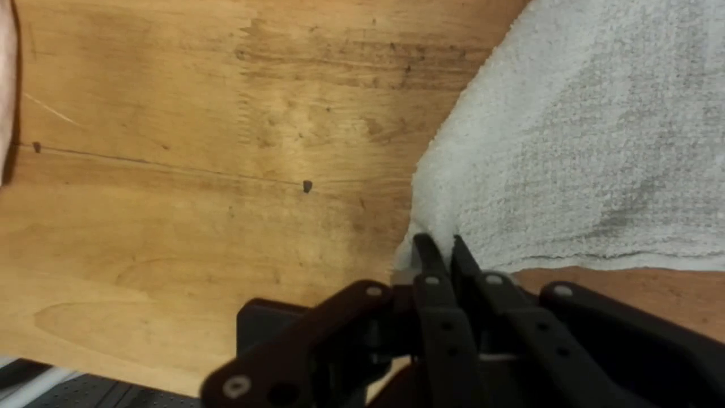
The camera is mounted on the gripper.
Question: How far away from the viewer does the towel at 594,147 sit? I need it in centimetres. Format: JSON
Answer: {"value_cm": 16.5}

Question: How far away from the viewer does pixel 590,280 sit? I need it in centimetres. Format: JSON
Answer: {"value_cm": 18.9}

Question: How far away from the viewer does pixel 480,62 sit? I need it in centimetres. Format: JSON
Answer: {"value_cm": 17.2}

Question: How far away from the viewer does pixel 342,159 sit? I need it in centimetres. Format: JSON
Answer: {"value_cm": 19.6}

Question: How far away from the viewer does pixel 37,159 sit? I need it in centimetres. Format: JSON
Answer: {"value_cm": 22.6}

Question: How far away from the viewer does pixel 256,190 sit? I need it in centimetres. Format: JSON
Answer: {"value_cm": 20.8}

